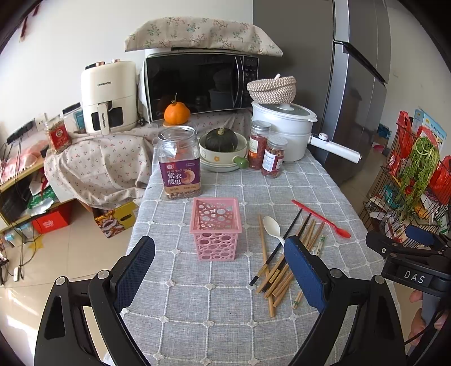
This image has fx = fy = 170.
Quick check: width of the nut jar near (179, 151)? Don't use digits.
nine centimetres
What's the 3D distance the red spoon near (340, 231) to the nut jar near (179, 151)? Don't use digits.
forty-three centimetres
From where the camera stands, is the red spoon near (340, 231) or the squash near (220, 140) closer?
the red spoon
